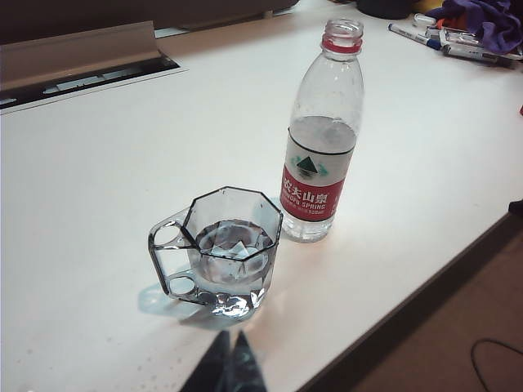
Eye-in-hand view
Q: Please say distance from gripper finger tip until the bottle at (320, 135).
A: roughly 252 millimeters
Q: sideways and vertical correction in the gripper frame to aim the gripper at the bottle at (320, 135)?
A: 52 millimeters to the right, then 30 millimeters down
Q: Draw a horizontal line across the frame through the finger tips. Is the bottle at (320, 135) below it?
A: no
